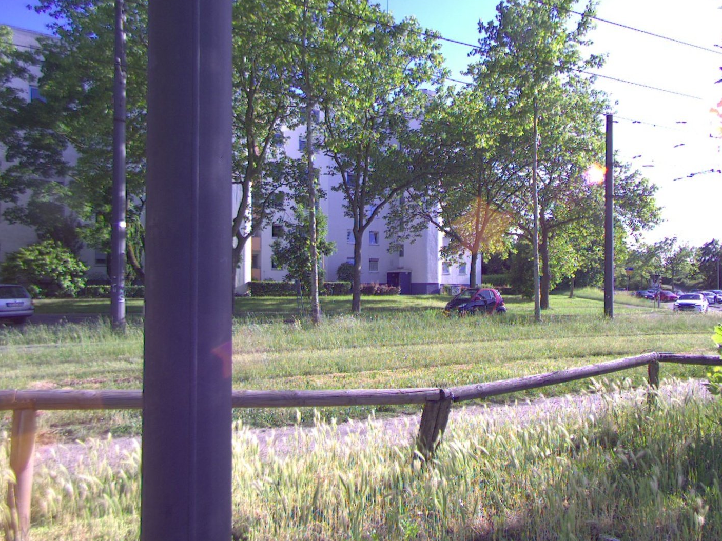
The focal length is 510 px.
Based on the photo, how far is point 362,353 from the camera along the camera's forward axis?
9.06 m

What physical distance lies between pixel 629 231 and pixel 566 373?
3015 centimetres

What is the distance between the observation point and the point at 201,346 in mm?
10648

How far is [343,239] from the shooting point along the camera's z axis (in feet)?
168

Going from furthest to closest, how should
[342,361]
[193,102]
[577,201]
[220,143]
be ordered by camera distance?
[577,201]
[342,361]
[220,143]
[193,102]

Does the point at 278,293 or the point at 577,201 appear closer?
the point at 577,201

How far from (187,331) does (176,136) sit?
32.3 feet

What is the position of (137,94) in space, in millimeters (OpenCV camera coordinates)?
(-796, -605, 1864)

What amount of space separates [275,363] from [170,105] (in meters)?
6.83

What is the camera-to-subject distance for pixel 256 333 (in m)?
11.6

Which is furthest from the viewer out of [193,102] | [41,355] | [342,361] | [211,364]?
[41,355]

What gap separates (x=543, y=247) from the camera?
3541cm

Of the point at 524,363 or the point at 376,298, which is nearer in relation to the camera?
the point at 524,363

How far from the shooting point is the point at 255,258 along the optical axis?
4721cm

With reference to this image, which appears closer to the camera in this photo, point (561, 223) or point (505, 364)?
point (505, 364)

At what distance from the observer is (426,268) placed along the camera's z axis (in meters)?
51.5

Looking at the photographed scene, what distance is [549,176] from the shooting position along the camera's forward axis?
3165cm

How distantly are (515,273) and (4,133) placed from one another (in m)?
39.8

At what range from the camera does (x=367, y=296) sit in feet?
125

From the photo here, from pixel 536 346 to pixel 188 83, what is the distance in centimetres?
988

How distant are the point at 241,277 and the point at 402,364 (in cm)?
3466

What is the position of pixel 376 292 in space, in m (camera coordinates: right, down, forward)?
(1.34, 1.76, 42.38)

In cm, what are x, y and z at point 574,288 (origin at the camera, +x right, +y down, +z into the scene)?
(2597, 220, 5985)
